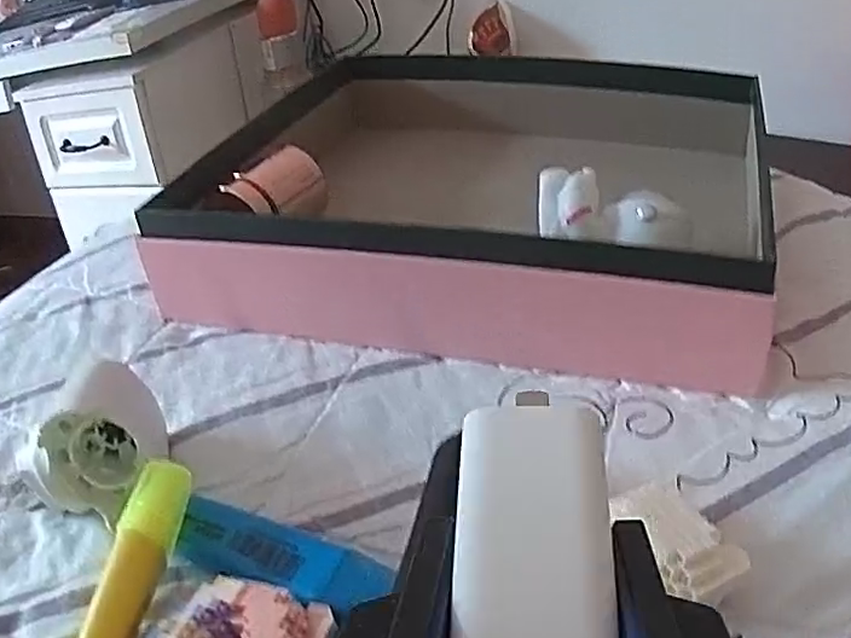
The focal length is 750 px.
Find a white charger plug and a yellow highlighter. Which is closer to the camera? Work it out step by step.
White charger plug: at (537, 569), depth ~ 9.9 cm
Yellow highlighter: at (120, 593), depth ~ 18.4 cm
Depths: 9.9 < 18.4
Closer to the camera: white charger plug
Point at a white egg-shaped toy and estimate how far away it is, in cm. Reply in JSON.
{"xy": [102, 448], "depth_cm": 22.7}
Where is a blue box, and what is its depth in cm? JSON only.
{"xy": [277, 551], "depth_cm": 21.5}
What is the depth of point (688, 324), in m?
0.271
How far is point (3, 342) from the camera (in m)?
0.322
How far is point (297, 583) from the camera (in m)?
0.205
